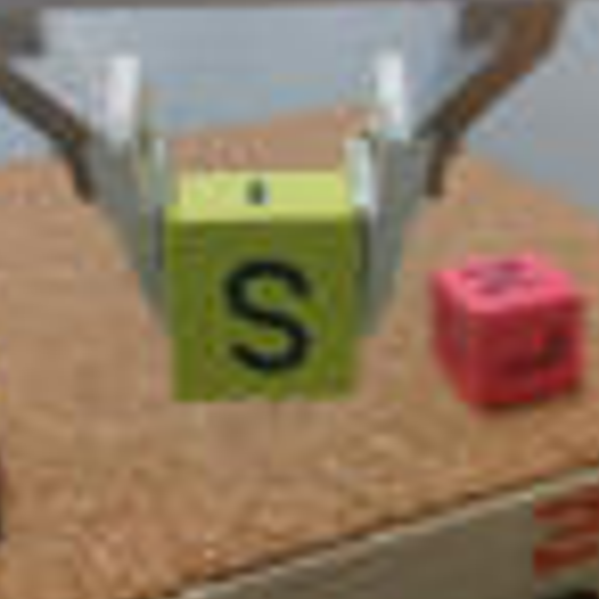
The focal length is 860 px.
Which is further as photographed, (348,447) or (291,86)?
(291,86)

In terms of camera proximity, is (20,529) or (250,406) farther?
(250,406)

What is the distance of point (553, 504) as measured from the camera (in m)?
0.240

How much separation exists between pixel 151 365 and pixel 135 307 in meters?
0.048

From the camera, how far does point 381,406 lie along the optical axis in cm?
27.2

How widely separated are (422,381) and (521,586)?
6.8 cm

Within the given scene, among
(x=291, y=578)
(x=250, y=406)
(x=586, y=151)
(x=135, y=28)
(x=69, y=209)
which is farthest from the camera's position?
(x=135, y=28)

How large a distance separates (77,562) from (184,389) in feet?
0.240

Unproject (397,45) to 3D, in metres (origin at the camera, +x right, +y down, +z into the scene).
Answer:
(0.100, -0.259, 0.875)

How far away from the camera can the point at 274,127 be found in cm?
56.1

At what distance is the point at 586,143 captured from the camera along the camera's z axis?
80.0cm

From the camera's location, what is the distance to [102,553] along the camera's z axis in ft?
0.737

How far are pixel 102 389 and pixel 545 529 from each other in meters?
0.149

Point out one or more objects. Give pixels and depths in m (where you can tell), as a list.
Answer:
- pink block [504, 332]: 0.251 m
- cork table [332, 496]: 0.237 m
- yellow block [266, 283]

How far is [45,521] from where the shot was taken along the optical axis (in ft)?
0.781

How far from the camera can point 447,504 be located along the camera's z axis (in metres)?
0.233

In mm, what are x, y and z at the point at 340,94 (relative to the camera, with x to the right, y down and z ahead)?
(43, -217, 907)

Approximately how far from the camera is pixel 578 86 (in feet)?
2.557
